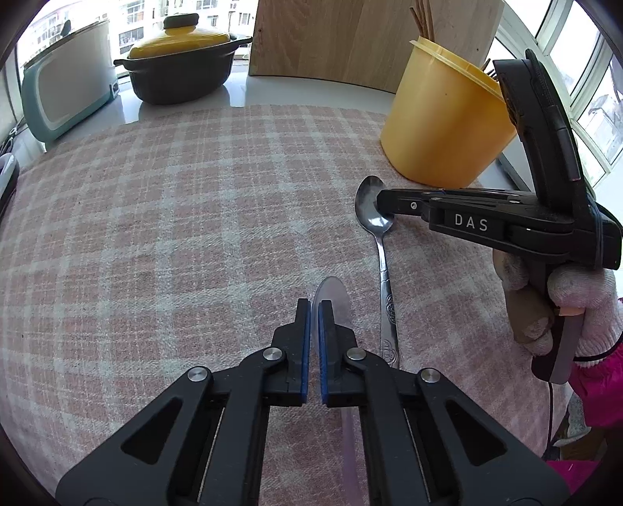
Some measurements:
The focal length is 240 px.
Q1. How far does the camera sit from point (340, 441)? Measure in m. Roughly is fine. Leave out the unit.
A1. 0.10

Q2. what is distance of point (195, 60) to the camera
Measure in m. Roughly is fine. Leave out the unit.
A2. 0.19

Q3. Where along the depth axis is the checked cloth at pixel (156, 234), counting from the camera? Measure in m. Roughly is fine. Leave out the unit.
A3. 0.14

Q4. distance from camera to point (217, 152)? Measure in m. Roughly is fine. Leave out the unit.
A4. 0.20

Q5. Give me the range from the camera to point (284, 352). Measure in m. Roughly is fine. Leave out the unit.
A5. 0.08

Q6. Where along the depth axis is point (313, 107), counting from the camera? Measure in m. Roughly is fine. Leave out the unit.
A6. 0.28

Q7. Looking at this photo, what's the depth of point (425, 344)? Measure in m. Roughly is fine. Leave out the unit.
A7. 0.14

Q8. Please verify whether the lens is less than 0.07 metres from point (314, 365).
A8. nope

